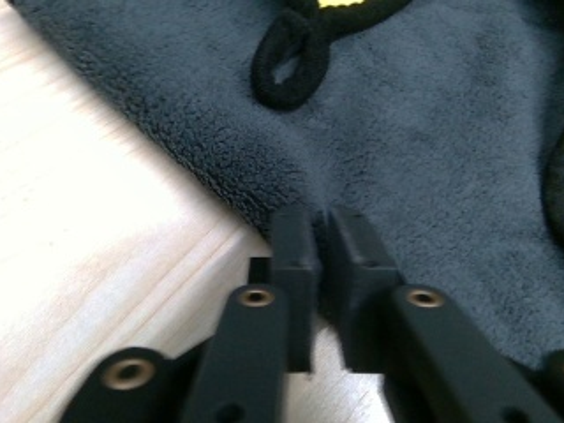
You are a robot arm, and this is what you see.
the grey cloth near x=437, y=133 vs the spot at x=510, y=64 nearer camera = The grey cloth near x=437, y=133
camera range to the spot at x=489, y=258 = 4.0 inches
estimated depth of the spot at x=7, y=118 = 4.9 inches
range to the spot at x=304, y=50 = 5.2 inches
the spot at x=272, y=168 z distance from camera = 4.0 inches
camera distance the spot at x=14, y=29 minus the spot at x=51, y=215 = 1.2 inches
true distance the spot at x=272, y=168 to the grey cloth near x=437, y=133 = 2.5 inches
